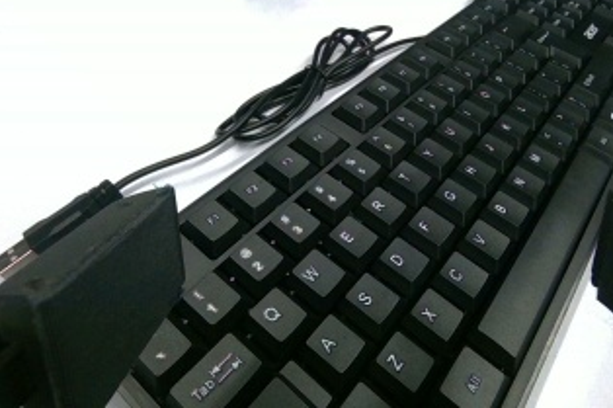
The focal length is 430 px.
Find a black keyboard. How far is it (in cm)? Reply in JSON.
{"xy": [387, 246], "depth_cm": 15.2}
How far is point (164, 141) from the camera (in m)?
0.203
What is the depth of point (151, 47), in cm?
25.2
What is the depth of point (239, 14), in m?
0.287
